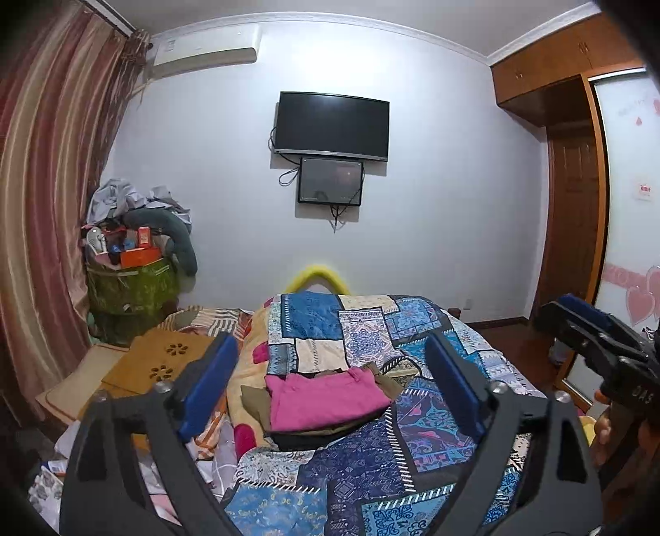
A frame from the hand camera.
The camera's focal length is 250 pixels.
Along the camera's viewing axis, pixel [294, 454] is 0.40 meters out.
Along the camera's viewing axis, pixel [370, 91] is 1.48 meters out.
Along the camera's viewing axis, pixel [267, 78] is 1.38 meters out.
